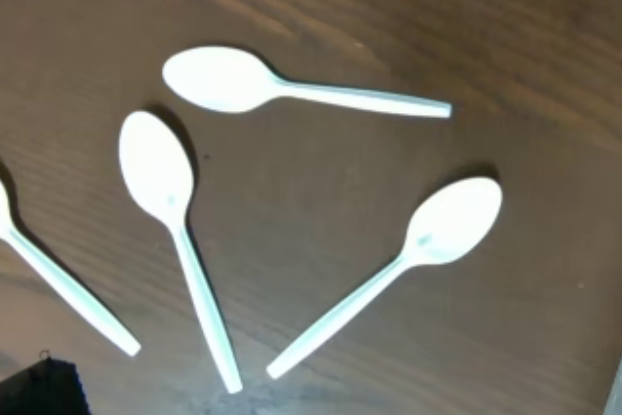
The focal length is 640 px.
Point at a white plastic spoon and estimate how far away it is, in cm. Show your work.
Position in the image: (159, 177)
Opposite edges: (138, 113), (230, 391)
Apparent size = sqrt((230 - 138)^2 + (391 - 113)^2) = 293 px
Actual size: about 16.9 cm
Distance = focal length * actual size / apparent size = 640 * 16.9 / 293 = 36.9 cm
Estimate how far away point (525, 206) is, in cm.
37.6
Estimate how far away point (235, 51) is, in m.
0.374
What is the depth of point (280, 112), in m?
0.380
